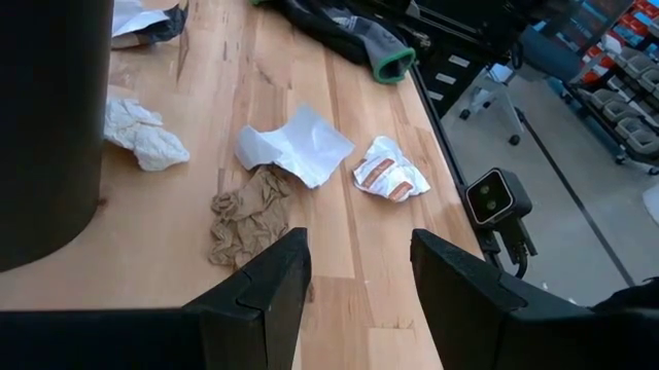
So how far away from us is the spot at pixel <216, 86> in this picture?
Maybe 0.315 m.
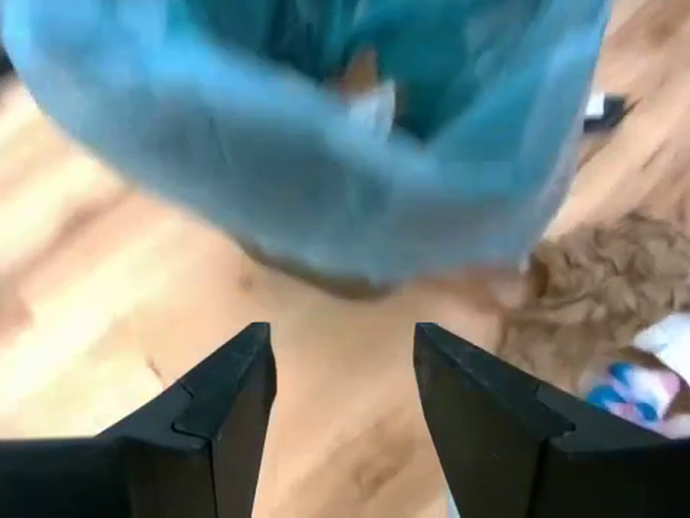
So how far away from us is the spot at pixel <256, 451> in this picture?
Maybe 0.086 m.
